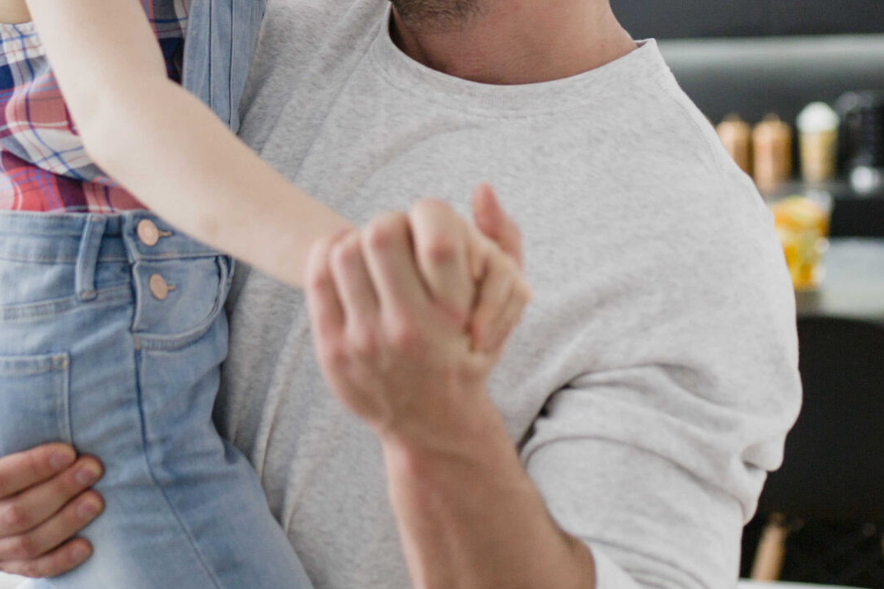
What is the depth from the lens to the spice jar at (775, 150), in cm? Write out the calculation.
Edge pixels: (772, 116), (772, 193)
Physical size across the line of sight ≈ 26.1 cm
Size in pixels = 193 - 116 = 77 px
Focal length ≈ 1550 px
Distance from the camera = focal length · physical size / size in pixels = 1550 · 26.1 / 77 = 525.4 cm
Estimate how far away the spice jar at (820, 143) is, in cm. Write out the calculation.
Edge pixels: (818, 101), (818, 184)
Physical size across the line of sight ≈ 28.2 cm
Size in pixels = 184 - 101 = 83 px
Distance from the camera = focal length · physical size / size in pixels = 1550 · 28.2 / 83 = 526.6 cm
